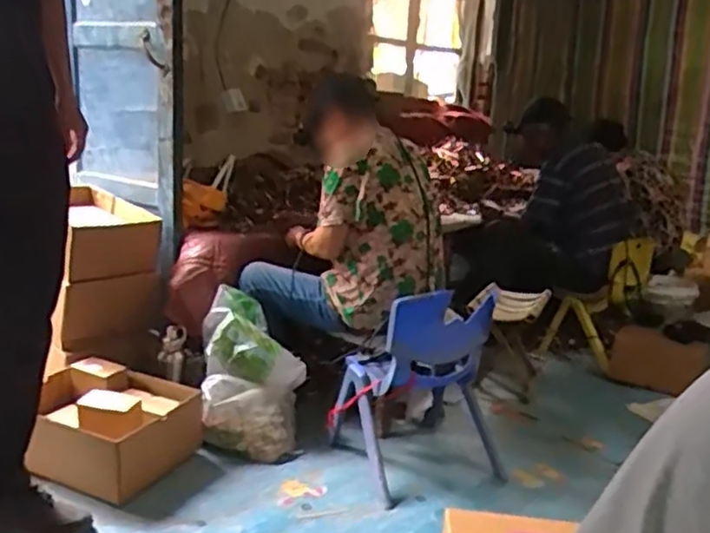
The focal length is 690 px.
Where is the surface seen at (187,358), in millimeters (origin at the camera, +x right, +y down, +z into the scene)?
(-472, 261, 1941)

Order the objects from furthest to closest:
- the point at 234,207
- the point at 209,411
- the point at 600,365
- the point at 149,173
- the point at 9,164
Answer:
the point at 600,365 > the point at 234,207 > the point at 149,173 > the point at 209,411 > the point at 9,164

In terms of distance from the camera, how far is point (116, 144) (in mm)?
2032

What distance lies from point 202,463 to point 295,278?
54.4 centimetres

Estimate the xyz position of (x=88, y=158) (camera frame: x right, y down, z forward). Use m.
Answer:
(-0.811, -0.329, 2.093)

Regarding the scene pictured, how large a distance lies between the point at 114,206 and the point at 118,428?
701 mm

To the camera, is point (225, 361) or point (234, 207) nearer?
point (225, 361)

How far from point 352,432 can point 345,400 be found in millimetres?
195

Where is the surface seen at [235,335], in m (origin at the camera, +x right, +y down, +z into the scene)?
(-0.317, 0.183, 1.825)

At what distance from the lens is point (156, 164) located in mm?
2014

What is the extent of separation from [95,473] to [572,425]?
139.5cm

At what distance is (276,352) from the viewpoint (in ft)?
5.981

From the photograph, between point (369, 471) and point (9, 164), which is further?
point (369, 471)

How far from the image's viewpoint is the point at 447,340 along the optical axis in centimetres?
166.7

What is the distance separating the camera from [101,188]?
6.633 feet

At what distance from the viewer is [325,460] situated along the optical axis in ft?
5.842

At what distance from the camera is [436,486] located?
5.533 ft

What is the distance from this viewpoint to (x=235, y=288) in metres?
1.907

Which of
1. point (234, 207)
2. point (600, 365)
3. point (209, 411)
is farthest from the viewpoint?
point (600, 365)

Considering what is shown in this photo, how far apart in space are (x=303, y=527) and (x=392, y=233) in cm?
76.0

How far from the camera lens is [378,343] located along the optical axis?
1823 mm

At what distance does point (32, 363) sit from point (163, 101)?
792 millimetres

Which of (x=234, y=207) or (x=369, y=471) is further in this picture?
(x=234, y=207)
